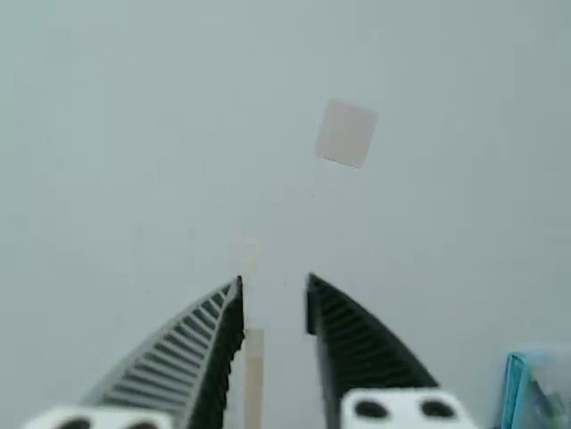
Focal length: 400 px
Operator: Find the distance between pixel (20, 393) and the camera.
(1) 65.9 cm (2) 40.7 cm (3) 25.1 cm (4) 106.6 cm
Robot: (2)
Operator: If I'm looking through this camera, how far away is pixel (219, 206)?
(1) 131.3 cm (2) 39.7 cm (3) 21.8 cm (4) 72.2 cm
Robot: (2)
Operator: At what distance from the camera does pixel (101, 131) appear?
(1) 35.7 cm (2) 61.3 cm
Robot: (1)
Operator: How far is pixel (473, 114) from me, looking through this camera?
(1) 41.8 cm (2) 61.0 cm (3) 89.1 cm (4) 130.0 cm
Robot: (1)
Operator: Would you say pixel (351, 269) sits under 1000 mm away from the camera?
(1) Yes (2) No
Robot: (1)
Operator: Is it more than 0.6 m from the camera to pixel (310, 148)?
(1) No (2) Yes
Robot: (1)
